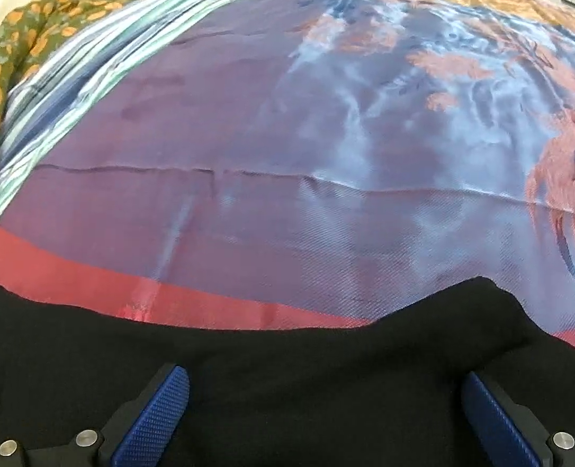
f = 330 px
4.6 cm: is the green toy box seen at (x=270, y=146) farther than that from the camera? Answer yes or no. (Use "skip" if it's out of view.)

skip

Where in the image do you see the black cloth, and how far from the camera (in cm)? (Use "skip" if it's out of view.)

(x=475, y=312), 10.1 cm

